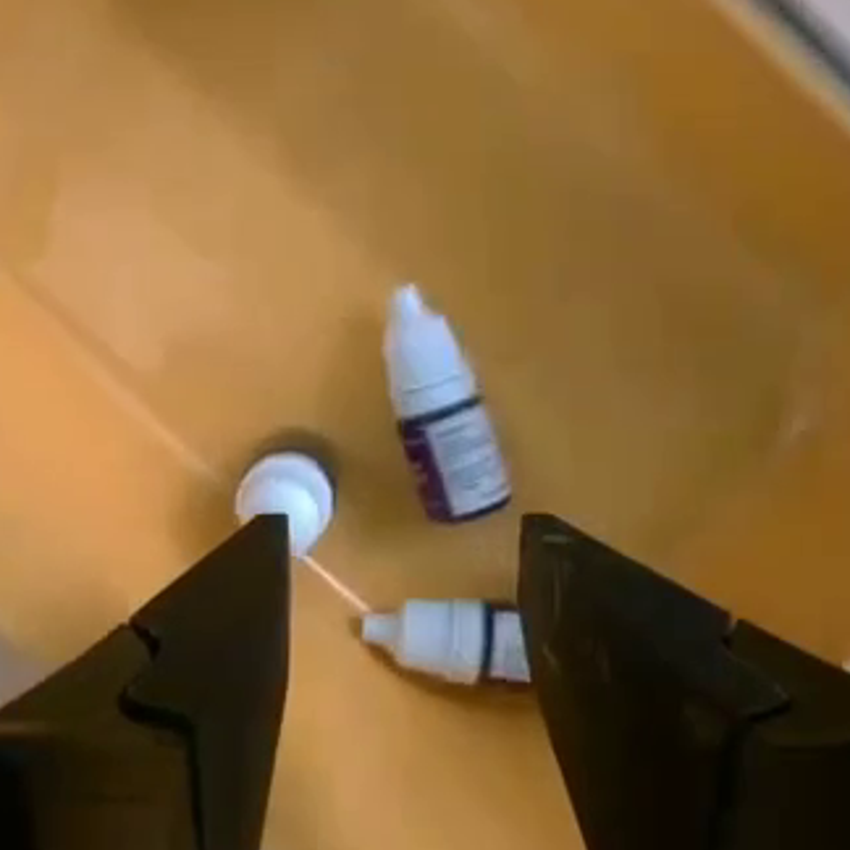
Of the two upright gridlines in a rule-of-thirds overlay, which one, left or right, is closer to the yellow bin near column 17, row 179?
Left
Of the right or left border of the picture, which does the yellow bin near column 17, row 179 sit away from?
Right
